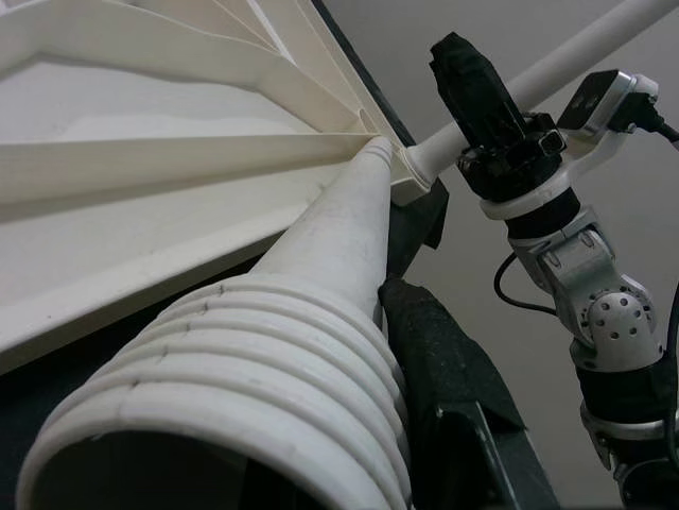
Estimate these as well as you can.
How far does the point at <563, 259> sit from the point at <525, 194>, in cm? 4.8
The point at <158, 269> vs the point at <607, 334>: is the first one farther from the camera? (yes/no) No.
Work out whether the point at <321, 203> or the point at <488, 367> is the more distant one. point at <321, 203>
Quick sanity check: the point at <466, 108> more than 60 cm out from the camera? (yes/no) No.
